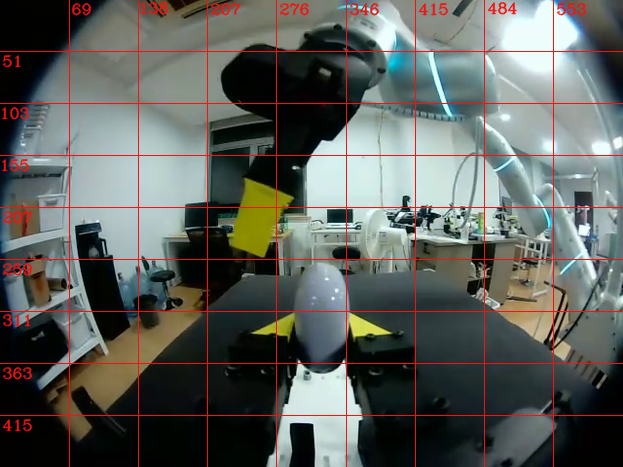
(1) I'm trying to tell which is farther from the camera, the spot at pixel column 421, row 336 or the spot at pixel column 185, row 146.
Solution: spot at pixel column 185, row 146
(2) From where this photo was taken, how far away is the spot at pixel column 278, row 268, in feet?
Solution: 7.1
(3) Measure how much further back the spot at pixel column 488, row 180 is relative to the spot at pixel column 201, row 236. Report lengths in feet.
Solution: 2.2
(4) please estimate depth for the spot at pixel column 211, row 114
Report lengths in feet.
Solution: 7.6
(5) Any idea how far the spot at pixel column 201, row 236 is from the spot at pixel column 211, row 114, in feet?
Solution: 6.6
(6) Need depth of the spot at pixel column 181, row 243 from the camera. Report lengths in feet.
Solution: 7.9
